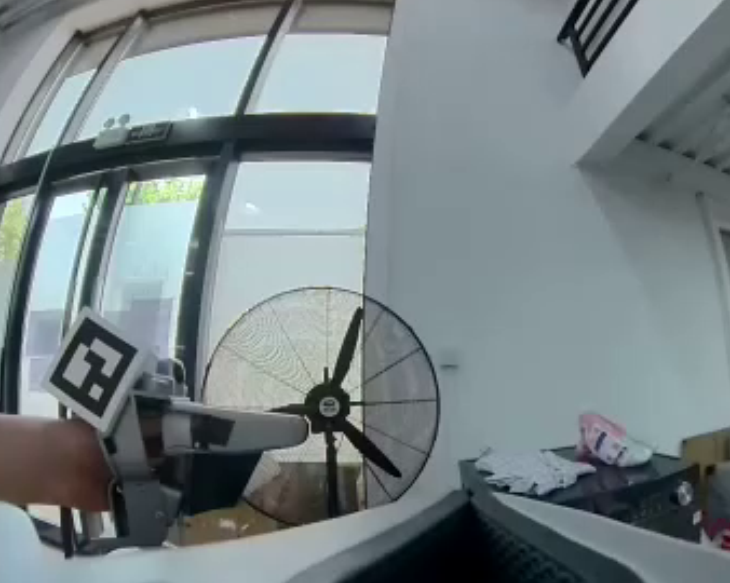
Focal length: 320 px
Which is the closer of the two, point column 489, row 400 or point column 286, row 214?
point column 489, row 400
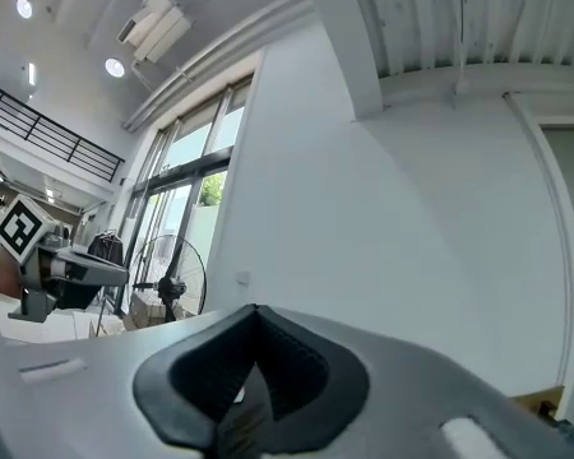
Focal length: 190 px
Which is the closer of the two, point column 138, row 128 or point column 171, row 94?
point column 171, row 94
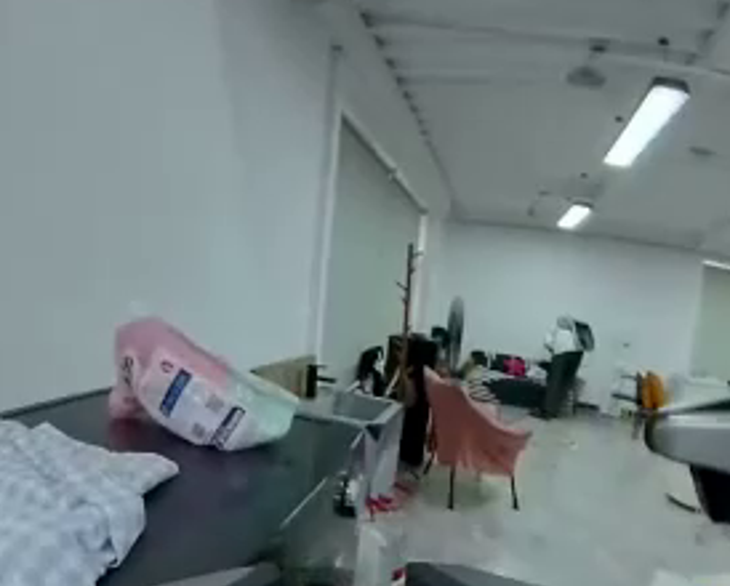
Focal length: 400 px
Which is the closer of the two, point column 659, row 304 or point column 451, row 491?
point column 451, row 491
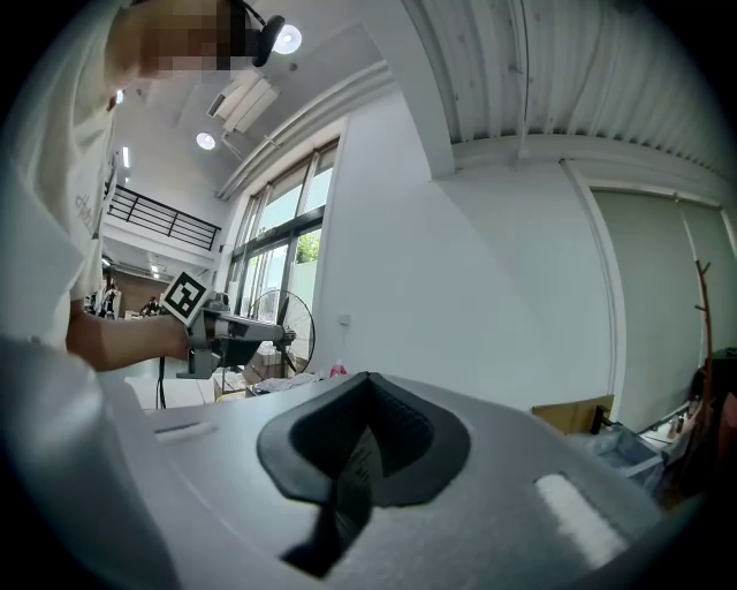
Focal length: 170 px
Which is the closer of the two, point column 374, row 300 or point column 448, row 362?
point column 448, row 362
